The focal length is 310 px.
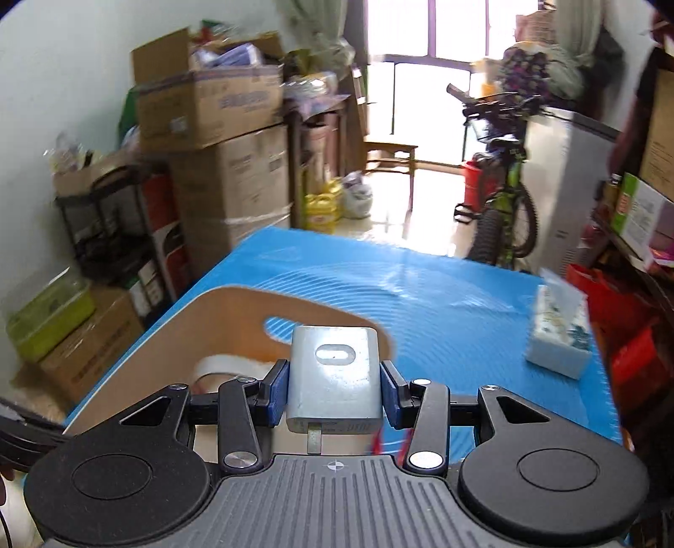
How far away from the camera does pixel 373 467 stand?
5.7 cm

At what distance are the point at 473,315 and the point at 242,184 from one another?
0.82m

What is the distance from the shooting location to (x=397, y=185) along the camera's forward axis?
231.2 cm

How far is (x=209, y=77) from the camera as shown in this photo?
646 mm

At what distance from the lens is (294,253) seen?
59.0 cm

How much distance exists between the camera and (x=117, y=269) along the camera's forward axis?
2.853ft

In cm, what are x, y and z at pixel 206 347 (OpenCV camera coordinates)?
(-13.8, 5.4, 31.4)

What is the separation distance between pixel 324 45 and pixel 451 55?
157.5 centimetres

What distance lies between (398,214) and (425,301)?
4.989ft

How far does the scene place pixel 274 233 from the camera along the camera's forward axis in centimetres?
65.9

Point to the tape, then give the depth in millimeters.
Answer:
[223,367], 270 millimeters

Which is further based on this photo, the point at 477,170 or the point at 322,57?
the point at 477,170

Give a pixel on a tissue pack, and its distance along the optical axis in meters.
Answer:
[558,337], 0.327 meters

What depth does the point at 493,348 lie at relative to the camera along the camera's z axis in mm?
390

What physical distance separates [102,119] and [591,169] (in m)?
2.07

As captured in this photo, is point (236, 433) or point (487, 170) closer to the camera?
point (236, 433)

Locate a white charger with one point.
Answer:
(335,363)

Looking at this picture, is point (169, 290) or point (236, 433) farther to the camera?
point (169, 290)

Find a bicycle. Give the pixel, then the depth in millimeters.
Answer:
(506, 190), 849 millimeters

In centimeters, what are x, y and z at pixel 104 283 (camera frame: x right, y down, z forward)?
(-81.1, -4.6, 89.0)

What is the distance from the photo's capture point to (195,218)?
3.230 ft
